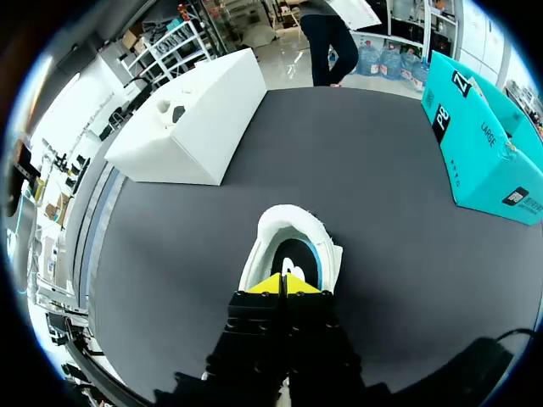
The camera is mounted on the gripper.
The spot at pixel (245, 121) sits 340 mm from the camera.
Of the spot at pixel (209, 324) and the spot at pixel (286, 86), the one nearer the lens is the spot at pixel (209, 324).
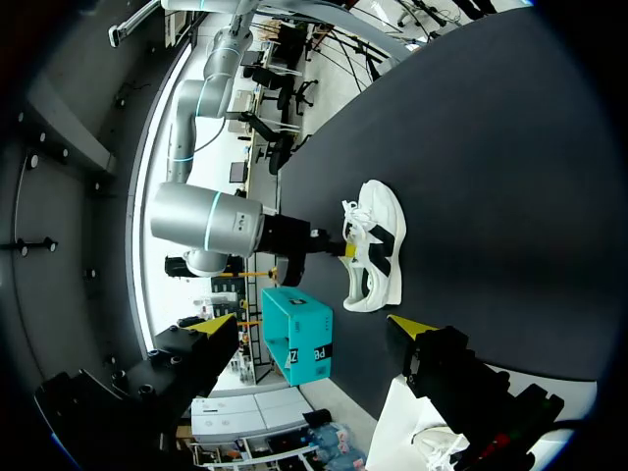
The spot at pixel (143, 189) sits 2443 mm from the camera.
Of the spot at pixel (305, 212) and the spot at pixel (217, 203), the one nearer the lens is the spot at pixel (217, 203).
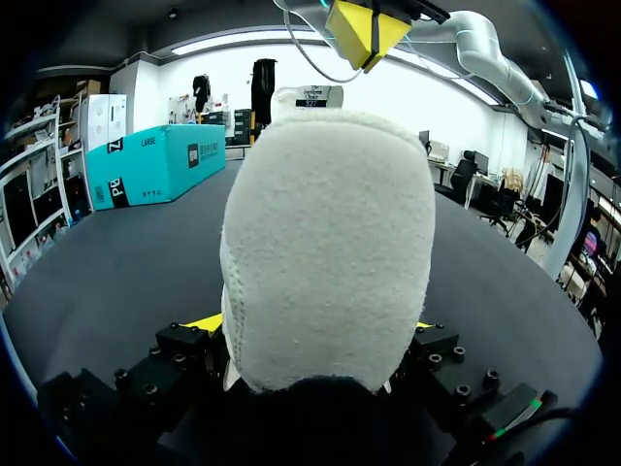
The spot at pixel (434, 109) sits 2594 mm from the camera.
Of the spot at pixel (220, 177) and the spot at pixel (235, 157), the one nearer the lens is the spot at pixel (220, 177).
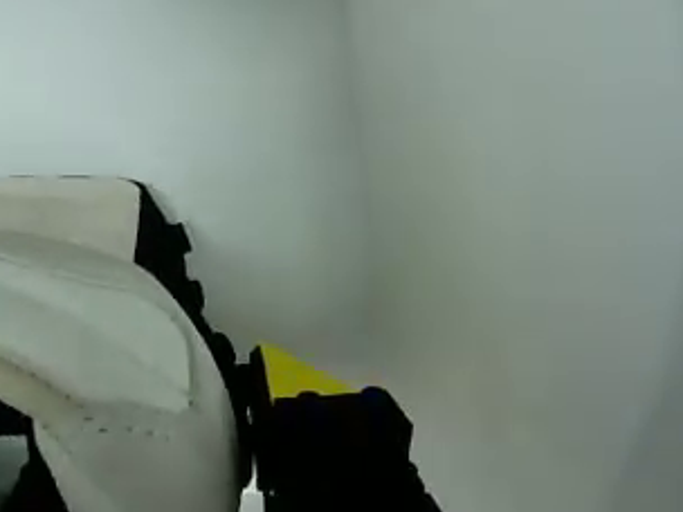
The spot at pixel (338, 25) sits 133 mm from the camera.
